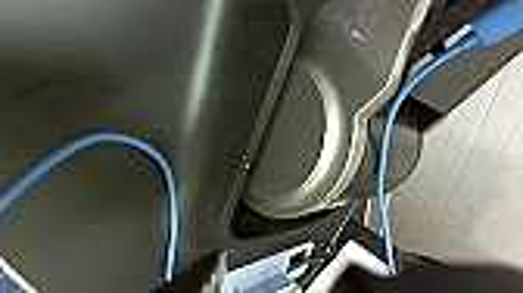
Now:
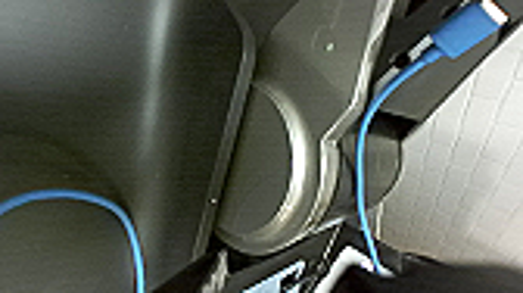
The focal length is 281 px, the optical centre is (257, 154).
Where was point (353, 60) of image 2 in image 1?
[391, 45]
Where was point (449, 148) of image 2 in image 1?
[464, 153]
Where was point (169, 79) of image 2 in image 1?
[219, 50]
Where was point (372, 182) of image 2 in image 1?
[391, 165]
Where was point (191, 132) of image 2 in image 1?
[233, 101]
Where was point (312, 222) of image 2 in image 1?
[337, 191]
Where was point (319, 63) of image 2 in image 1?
[358, 46]
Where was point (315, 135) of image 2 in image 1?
[349, 110]
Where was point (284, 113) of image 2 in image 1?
[322, 89]
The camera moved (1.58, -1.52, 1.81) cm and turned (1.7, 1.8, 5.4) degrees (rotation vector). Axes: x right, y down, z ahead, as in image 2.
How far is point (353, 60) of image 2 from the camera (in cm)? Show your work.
Same point in image 1: (391, 45)
Lens distortion: small
Corrected for the turn = (391, 45) rotated by (-1.7, -1.8, -5.4) degrees = (369, 45)
Disparity in x = 369 - 353 = 16 px
Pixels from centre = 369 - 257 = 112 px
Depth = (focal length * move right - pixels from centre * move ahead) / disparity = (281 * 1.58 - 112 * 1.81) / 16 = (443.98 - 202.72) / 16 = 241.26 / 16 = 15.1 cm
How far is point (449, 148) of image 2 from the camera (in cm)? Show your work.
Same point in image 1: (464, 153)
Lens distortion: small
Corrected for the turn = (464, 153) rotated by (-1.7, -1.8, -5.4) degrees = (450, 143)
Disparity in y = 143 - 148 = -5 px, too small to triangulate
Estimated depth ~ 101.7 cm
